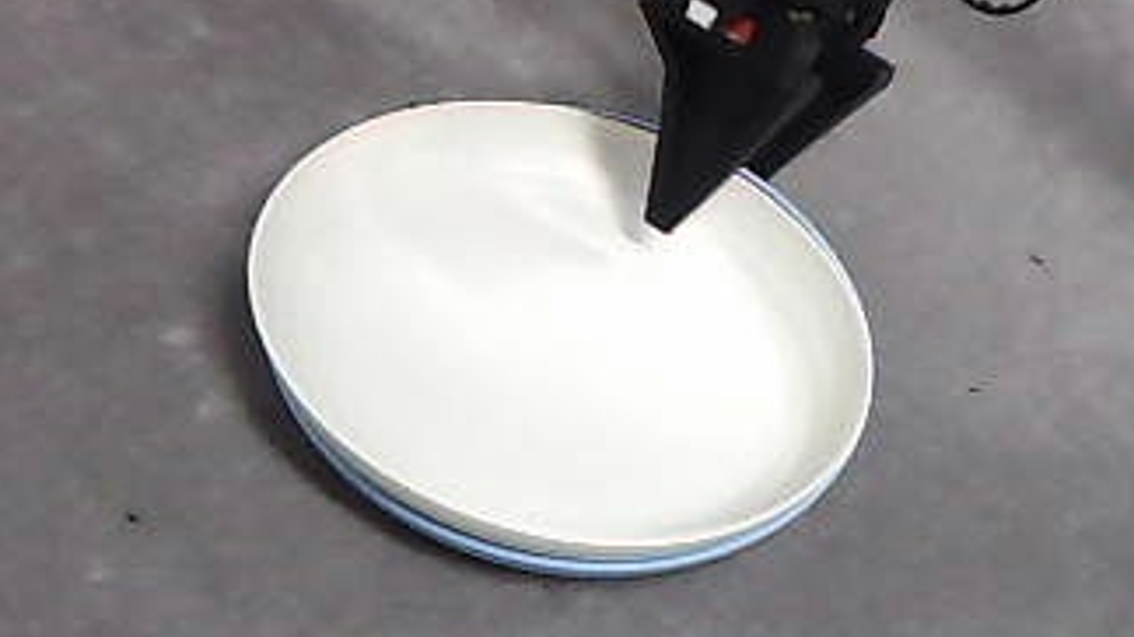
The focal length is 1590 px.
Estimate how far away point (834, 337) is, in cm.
54.9
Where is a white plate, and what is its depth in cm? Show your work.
Pixel: (572, 383)
Edge pixels: (268, 200), (843, 465)
Span in pixels = √((843 − 268)² + (465 − 200)²) = 633 px
Physical span ≈ 20.2 cm
Depth = focal length × physical span ÷ span in pixels = 1590 × 20.2 ÷ 633 = 50.7 cm
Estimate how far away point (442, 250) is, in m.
0.545
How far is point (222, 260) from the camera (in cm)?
53.1
